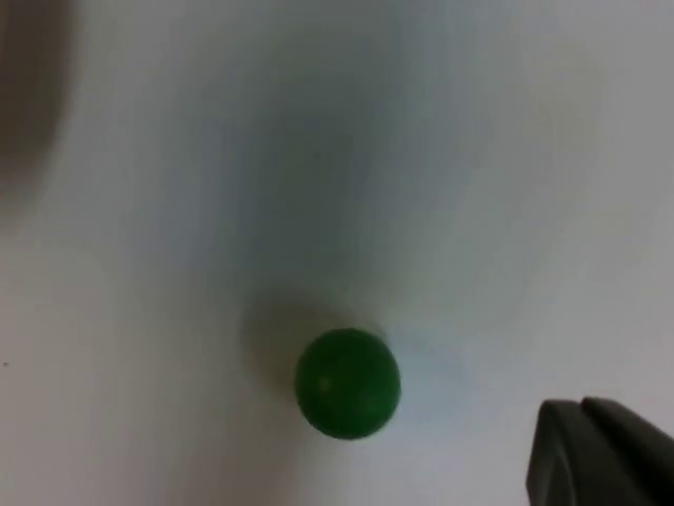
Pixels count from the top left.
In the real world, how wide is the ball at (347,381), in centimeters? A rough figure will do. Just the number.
4
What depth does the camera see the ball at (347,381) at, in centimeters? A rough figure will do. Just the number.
25
